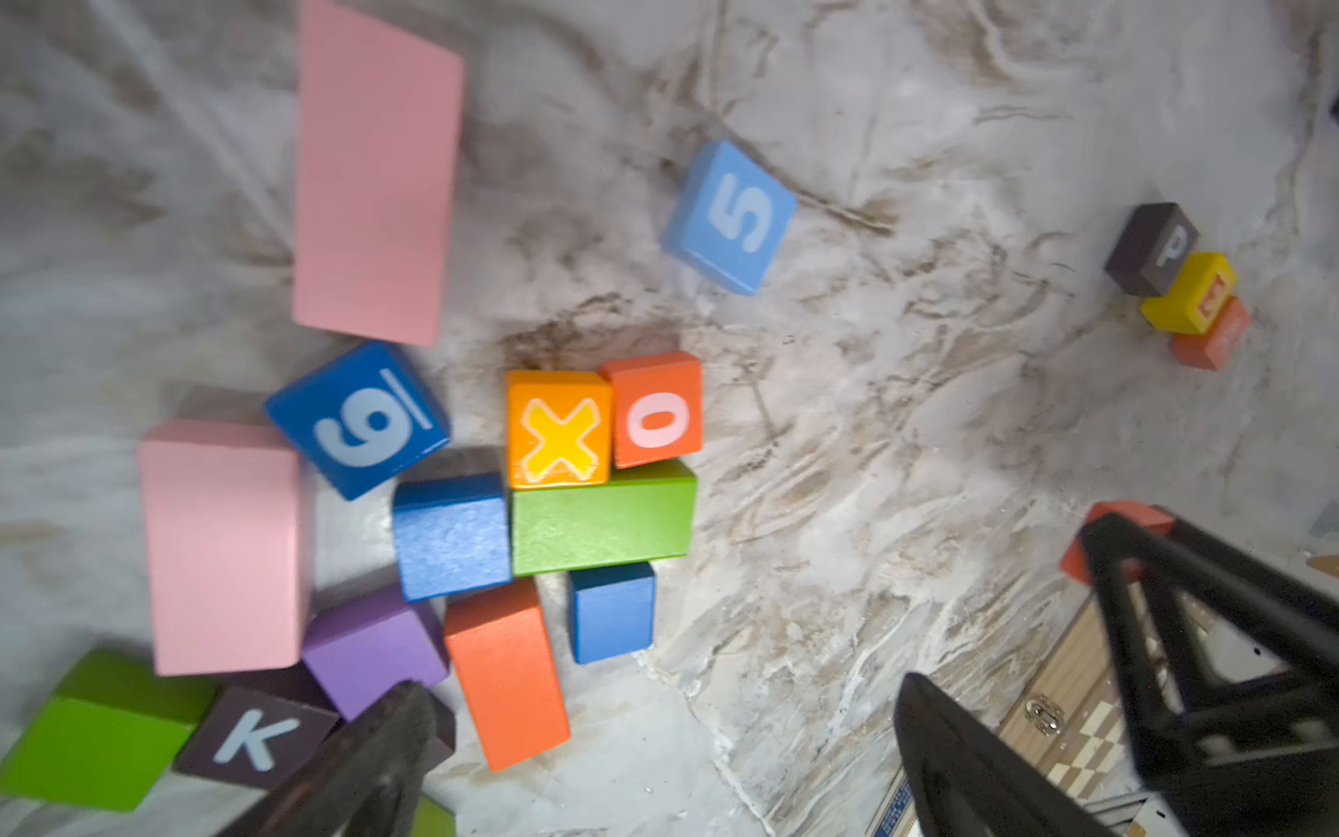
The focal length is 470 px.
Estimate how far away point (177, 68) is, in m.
0.096
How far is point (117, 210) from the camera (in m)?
0.099
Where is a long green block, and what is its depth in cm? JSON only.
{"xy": [625, 521], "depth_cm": 15.1}
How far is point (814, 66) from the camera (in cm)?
14.3
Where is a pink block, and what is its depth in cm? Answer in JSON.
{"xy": [383, 82], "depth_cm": 9.7}
